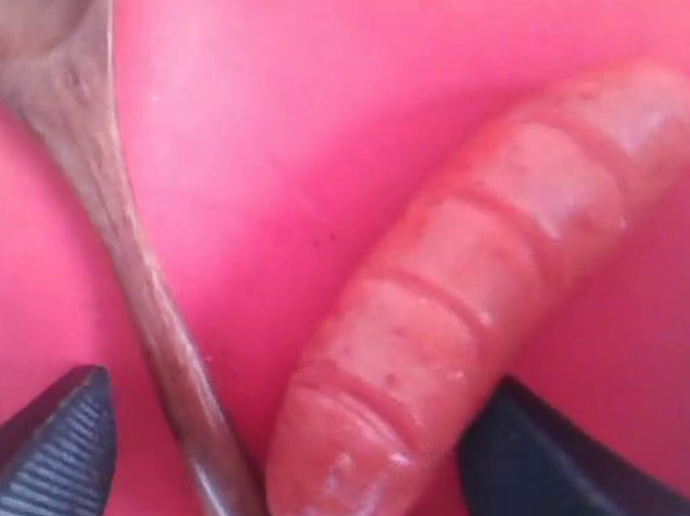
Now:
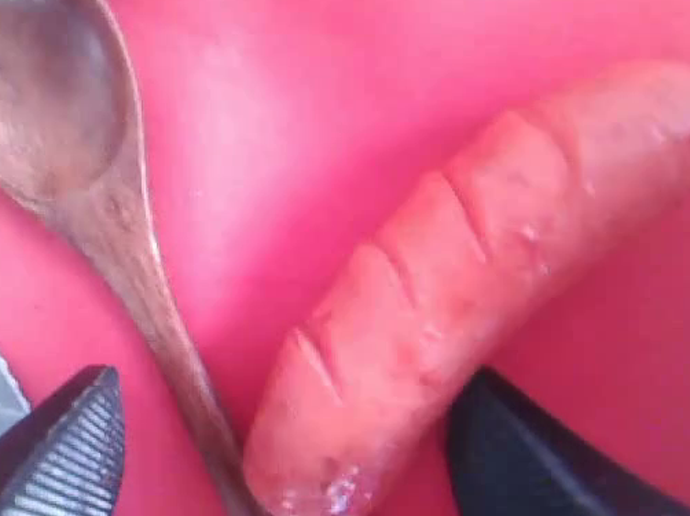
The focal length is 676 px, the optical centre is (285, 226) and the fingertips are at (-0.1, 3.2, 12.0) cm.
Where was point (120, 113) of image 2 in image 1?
out of view
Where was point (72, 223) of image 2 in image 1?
[22, 93]
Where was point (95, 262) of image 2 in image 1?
[46, 140]
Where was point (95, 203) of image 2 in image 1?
[51, 74]
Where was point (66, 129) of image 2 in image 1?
out of view
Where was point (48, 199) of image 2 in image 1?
out of view
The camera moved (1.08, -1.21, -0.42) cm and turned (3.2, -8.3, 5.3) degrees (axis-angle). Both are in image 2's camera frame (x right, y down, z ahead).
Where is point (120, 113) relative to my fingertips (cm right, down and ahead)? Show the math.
Match in image 1: out of view, so can't triangulate
Depth ~ 12.6 cm
Right of the camera = (x - centre x) * depth / focal length = (120 - 285) * 12.6 / 676 = -3.1 cm
Down from the camera = (y - centre y) * depth / focal length = (113 - 226) * 12.6 / 676 = -2.1 cm
From the fingertips = (right, down, depth) - fingertips = (-3.1, -2.1, 12.6) - (-0.1, 3.2, 12.0) = (-3.0, -5.3, 0.6) cm
Between the fingers? no
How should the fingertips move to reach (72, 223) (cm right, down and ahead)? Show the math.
Match in image 1: (22, 93)
Lens distortion: small
Without the rotation = (22, 93) rotated by (-3.2, 8.3, -5.3) degrees = (122, 156)
Shift in y = 156 - 223 = -67 px
Pixels from centre = 156 - 226 = -70 px
Depth = (focal length * move down - pixels from centre * move ahead) / shift = (676 * (-1.21) - (-70) * (-0.42)) / (-67) = (-817.96 - 29.4) / (-67) = -847.36 / (-67) = 12.6 cm
Right of the camera = (x - centre x) * depth / focal length = (72 - 285) * 12.6 / 676 = -4.0 cm
Down from the camera = (y - centre y) * depth / focal length = (223 - 226) * 12.6 / 676 = -0.1 cm
From the fingertips = (right, down, depth) - fingertips = (-4.0, -0.1, 12.6) - (-0.1, 3.2, 12.0) = (-3.9, -3.3, 0.6) cm
Between the fingers? no
